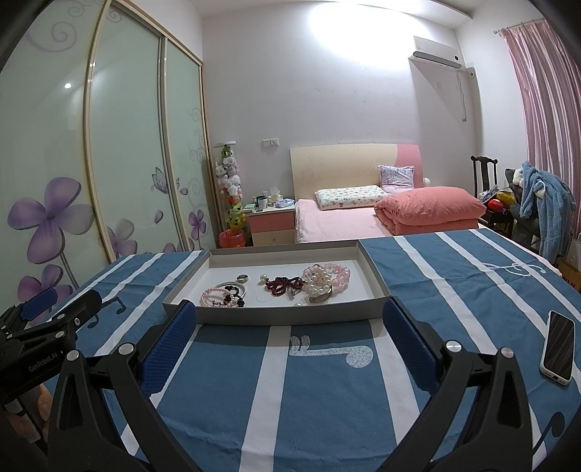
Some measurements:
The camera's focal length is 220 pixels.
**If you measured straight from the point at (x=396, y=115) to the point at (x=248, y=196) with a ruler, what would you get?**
1.93 metres.

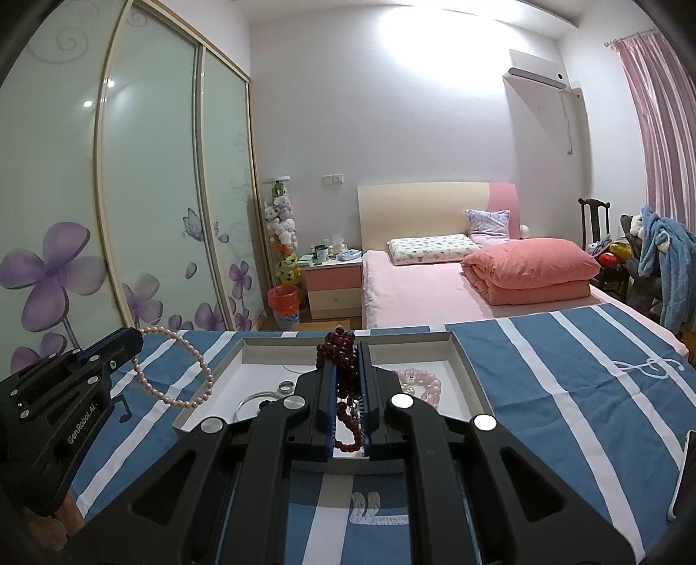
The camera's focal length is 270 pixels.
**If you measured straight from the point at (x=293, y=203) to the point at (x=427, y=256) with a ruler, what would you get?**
1.23 metres.

